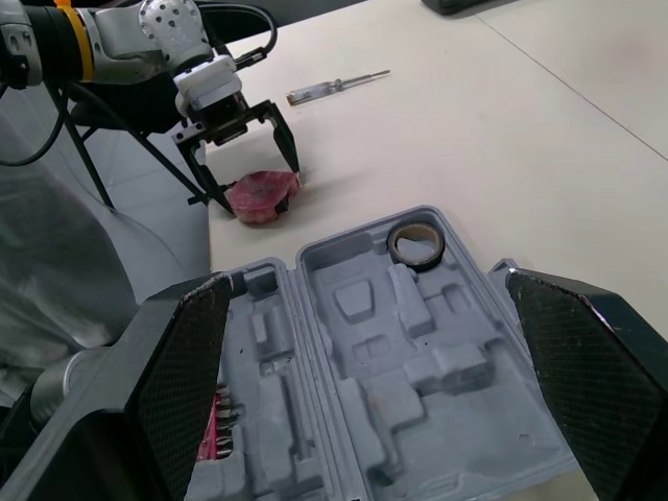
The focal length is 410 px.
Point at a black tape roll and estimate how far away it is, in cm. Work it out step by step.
Location: (428, 232)
Endpoints: (391, 233), (442, 256)
Apparent span = sqrt((442 - 391)^2 + (256 - 233)^2) = 56 px
Physical span ≈ 4.4 cm
Distance = focal length * physical span / apparent span = 410 * 4.4 / 56 = 32.2 cm
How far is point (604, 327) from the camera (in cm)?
6.7
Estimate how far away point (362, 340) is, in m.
0.282
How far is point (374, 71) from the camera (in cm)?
52.0
